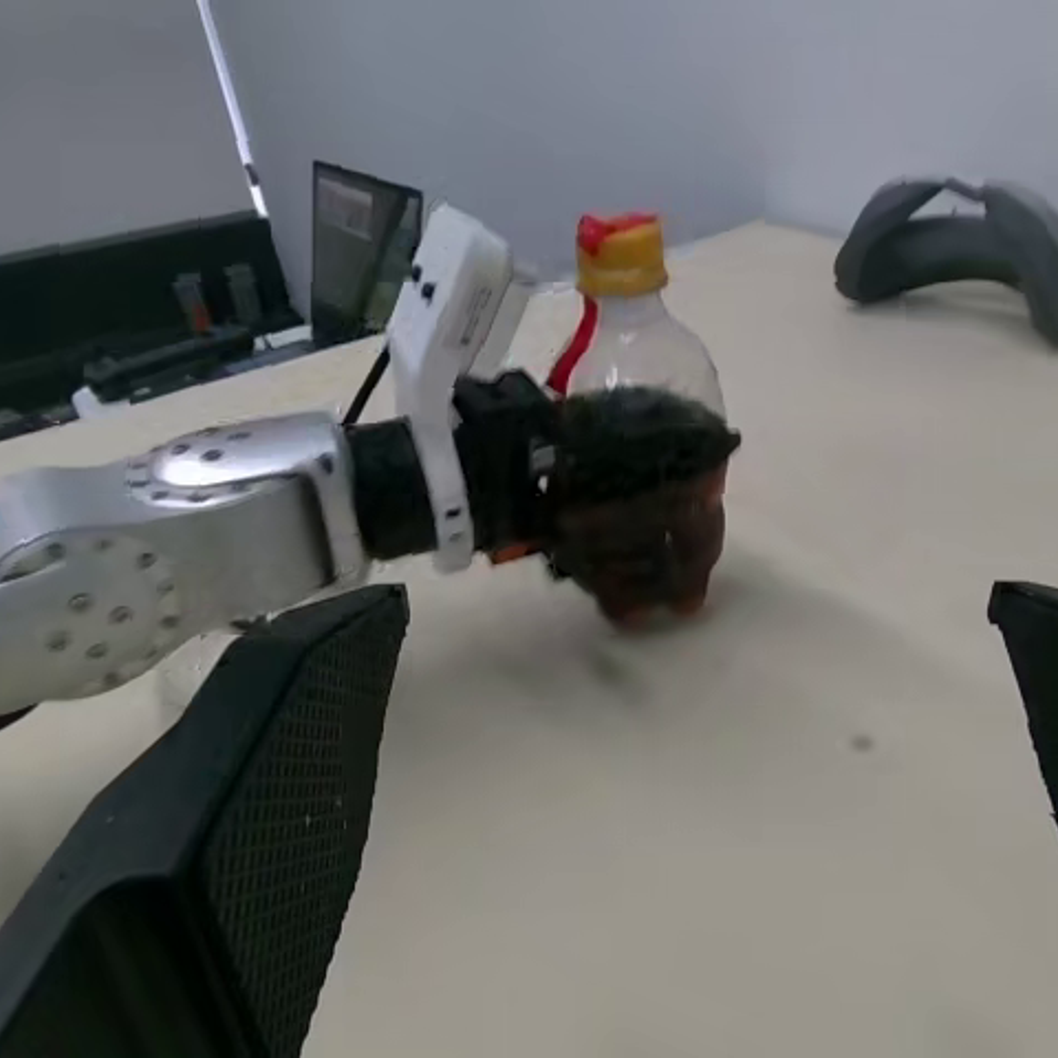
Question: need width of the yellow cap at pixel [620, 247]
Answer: Roughly 1.1 in.

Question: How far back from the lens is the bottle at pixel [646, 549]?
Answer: Roughly 12.7 in.

